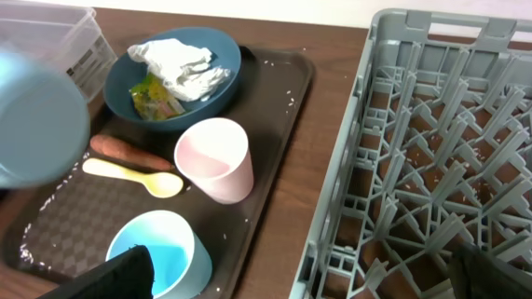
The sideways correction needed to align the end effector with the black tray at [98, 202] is 25.3 cm to the left.
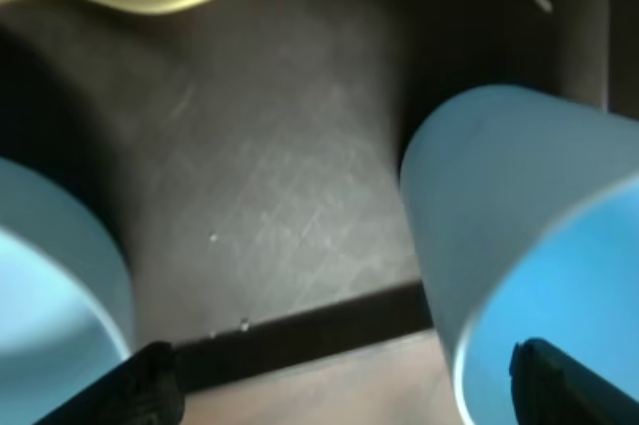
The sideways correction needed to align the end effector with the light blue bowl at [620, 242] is 7.4 cm to the right.
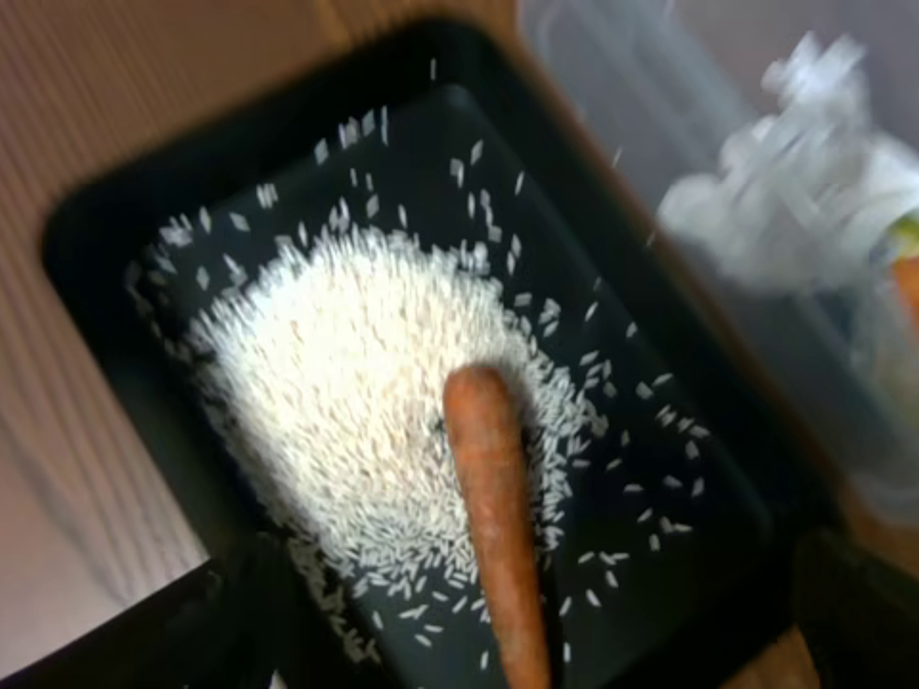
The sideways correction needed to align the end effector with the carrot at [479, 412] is 2.1 cm to the left.
